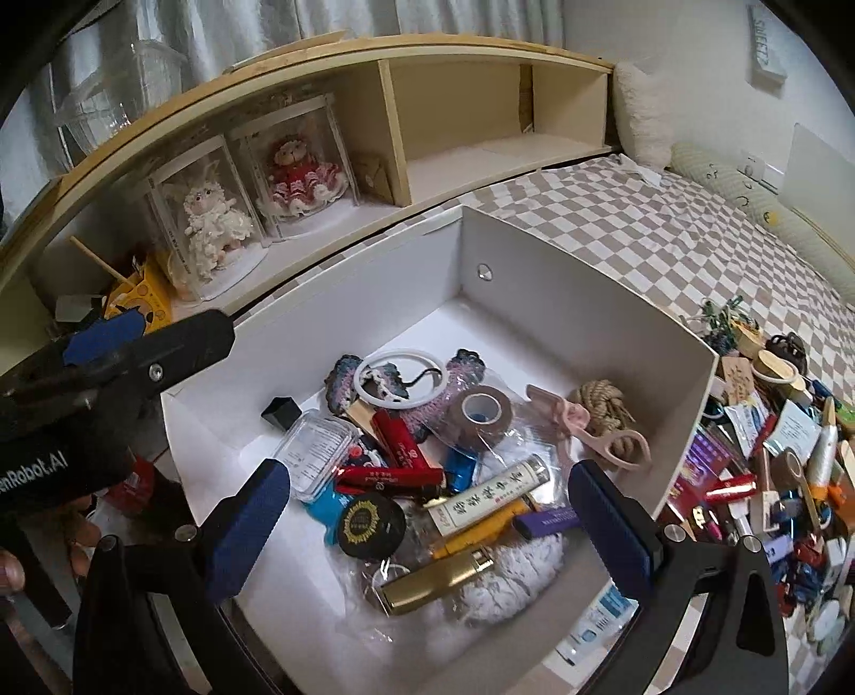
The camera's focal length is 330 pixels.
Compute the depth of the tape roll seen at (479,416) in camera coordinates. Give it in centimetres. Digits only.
23.8
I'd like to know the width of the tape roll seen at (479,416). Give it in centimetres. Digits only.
4.6
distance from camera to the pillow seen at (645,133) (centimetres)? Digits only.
57.8
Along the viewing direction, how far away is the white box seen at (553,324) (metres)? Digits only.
0.291
